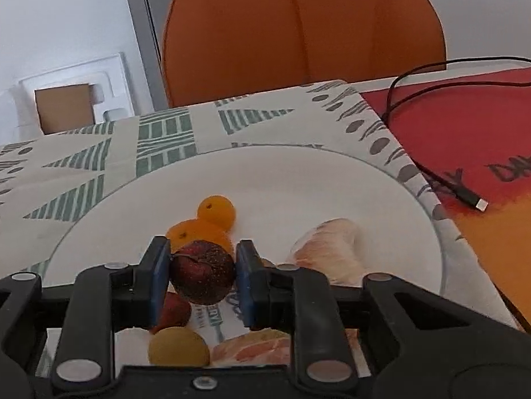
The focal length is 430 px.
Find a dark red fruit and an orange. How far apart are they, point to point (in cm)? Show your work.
Dark red fruit: at (200, 267), depth ~ 12.2 cm
Orange: at (216, 210), depth ~ 26.0 cm
Difference in the image plane ~ 0.9 cm
Depth difference = 26.0 - 12.2 = 13.8 cm
Total distance = sqrt(difference in the image plane**2 + depth difference**2) = sqrt(0.9**2 + 13.8**2) = 13.8 cm
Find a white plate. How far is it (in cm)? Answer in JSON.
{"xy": [283, 190], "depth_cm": 27.0}
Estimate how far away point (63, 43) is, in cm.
160.9
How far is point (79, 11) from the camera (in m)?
1.559
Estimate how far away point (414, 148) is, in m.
0.330
